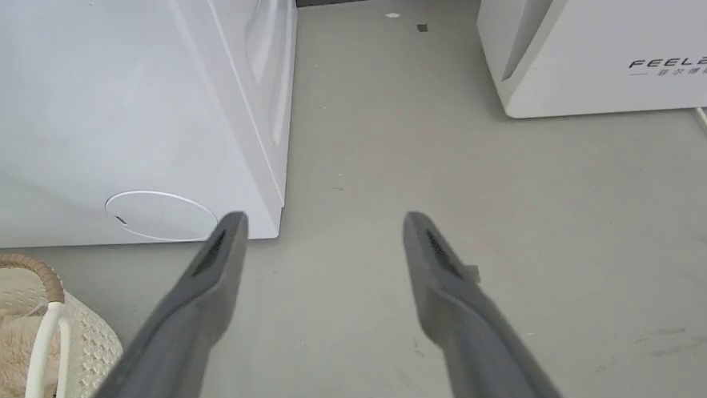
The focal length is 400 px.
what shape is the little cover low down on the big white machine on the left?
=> oval
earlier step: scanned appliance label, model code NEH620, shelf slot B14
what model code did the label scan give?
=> model code NEH620
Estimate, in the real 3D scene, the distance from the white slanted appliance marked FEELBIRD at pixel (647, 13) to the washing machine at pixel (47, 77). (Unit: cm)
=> 52.7 centimetres
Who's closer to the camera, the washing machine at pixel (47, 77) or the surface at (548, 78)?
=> The washing machine at pixel (47, 77)
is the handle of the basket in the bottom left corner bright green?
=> no, the basket's handle is white with a brown wrapped part.
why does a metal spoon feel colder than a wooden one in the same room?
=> metal conducts heat away from your hand faster than wood does.
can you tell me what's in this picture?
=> two gripper fingers reach over a grey floor with a large white machine on the left, a white appliance with lettering at the upper right and a woven basket in the bottom left corner.
